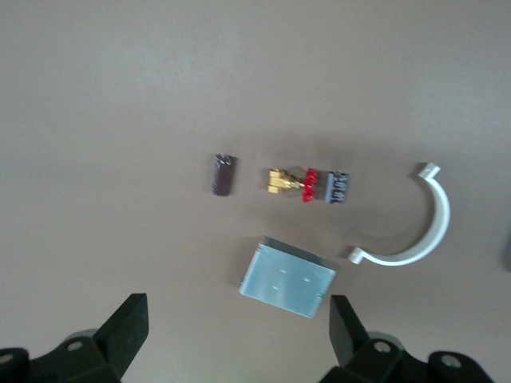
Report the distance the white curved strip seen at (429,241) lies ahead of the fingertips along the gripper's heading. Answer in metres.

around 0.335m

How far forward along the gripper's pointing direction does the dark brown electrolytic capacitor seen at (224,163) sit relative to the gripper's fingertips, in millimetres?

around 318mm

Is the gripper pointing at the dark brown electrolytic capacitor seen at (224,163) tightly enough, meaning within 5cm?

nope

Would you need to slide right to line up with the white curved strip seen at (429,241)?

yep

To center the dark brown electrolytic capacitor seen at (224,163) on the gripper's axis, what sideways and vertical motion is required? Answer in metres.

0.041m to the left and 0.083m up

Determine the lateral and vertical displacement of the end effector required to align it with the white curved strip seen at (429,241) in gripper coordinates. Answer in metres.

0.290m to the right and 0.043m down

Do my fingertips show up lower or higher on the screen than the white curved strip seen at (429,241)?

lower

